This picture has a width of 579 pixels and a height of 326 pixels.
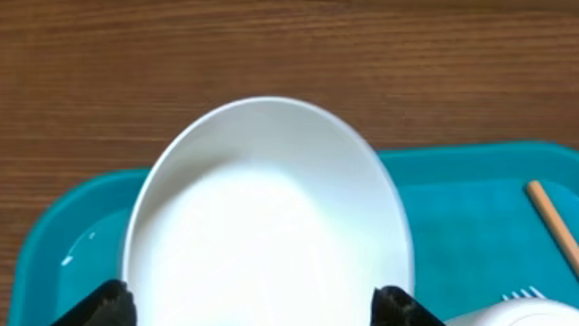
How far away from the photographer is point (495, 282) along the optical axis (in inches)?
10.13

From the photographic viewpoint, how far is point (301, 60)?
327 mm

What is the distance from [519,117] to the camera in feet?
1.043

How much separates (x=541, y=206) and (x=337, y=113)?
0.118m

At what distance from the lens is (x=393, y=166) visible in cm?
27.5

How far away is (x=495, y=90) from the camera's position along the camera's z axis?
327 millimetres

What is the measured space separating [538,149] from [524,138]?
0.082 feet

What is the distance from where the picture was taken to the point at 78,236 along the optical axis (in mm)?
245

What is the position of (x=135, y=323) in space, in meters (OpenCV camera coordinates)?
(-0.030, 0.031, 0.100)

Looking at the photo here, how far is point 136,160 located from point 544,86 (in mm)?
256

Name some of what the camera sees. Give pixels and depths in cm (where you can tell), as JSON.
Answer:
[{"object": "small white bowl", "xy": [269, 228]}, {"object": "teal tray", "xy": [467, 179], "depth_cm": 28.4}]

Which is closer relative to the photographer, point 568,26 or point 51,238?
point 51,238

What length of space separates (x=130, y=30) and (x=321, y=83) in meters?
0.130

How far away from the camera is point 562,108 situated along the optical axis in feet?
1.066

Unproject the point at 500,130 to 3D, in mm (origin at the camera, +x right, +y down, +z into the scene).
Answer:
(124, -20, 312)

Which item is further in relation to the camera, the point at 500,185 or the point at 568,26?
the point at 568,26

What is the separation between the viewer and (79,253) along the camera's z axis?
242 mm

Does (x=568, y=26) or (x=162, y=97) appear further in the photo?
(x=568, y=26)
